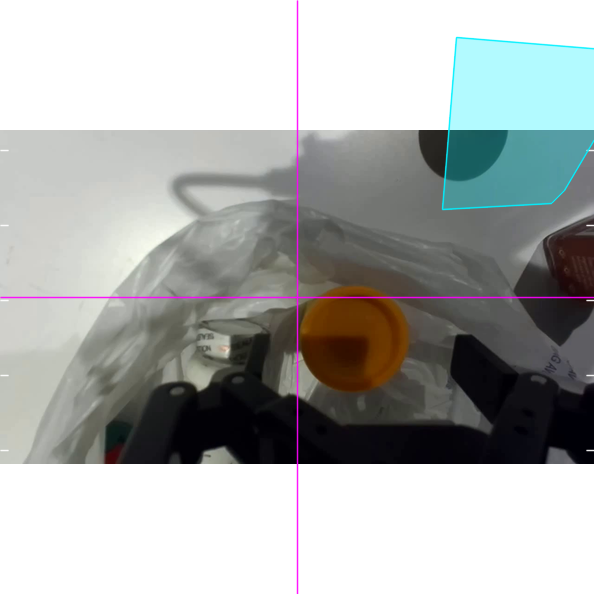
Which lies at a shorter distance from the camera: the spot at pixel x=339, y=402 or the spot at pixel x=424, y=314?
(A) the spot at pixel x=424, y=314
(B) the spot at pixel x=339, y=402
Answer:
(A)
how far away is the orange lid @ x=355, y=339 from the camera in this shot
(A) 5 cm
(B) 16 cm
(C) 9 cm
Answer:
(B)
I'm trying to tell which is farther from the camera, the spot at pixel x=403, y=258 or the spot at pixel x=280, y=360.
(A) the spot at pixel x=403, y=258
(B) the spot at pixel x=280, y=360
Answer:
(B)
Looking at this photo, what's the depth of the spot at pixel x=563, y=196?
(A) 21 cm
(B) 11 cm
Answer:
(A)
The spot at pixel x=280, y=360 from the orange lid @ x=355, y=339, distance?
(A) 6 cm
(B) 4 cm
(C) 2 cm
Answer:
(A)
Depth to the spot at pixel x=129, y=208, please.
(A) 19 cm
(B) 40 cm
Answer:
(A)
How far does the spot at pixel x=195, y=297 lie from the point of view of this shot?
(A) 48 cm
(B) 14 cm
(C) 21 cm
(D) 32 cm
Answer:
(B)
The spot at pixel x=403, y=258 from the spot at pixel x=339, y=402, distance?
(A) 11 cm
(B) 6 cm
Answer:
(A)
